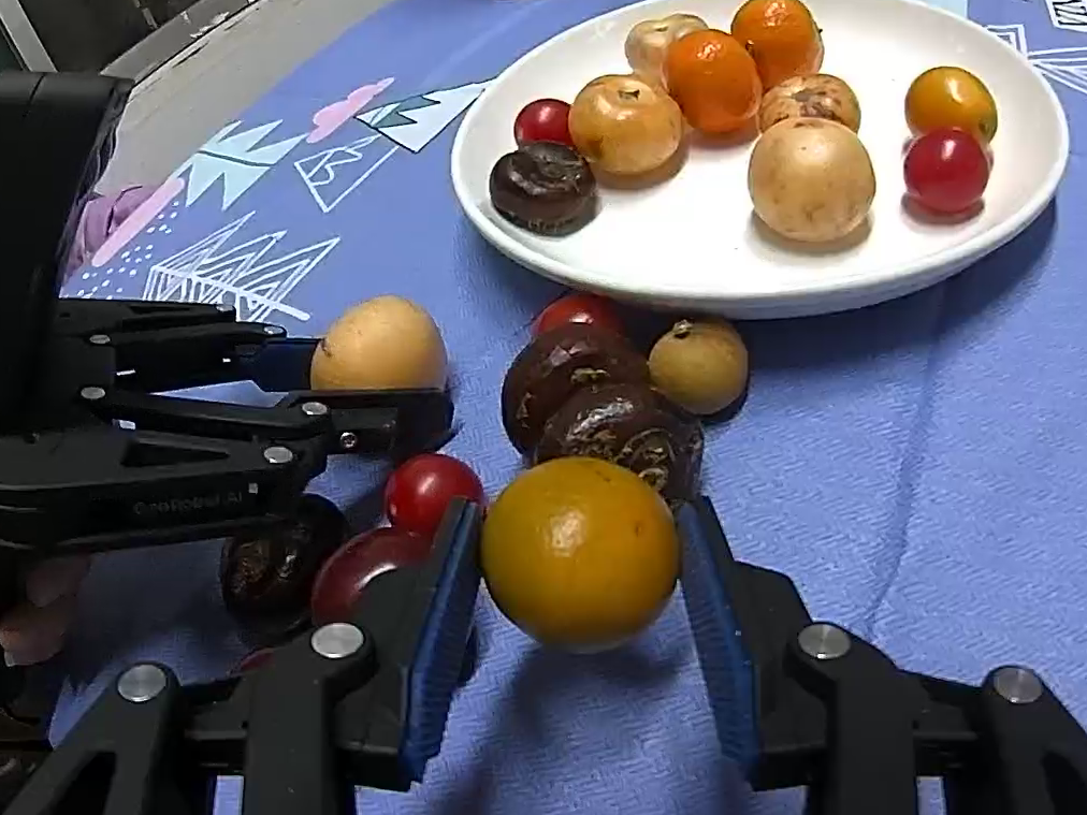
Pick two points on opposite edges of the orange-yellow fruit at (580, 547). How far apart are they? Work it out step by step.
Actual size: about 3.4 cm
Edges: (580, 457), (580, 649)
Apparent size = 649 - 457 = 192 px
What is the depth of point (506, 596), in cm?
11.0
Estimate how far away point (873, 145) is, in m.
0.247
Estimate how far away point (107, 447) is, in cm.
11.8
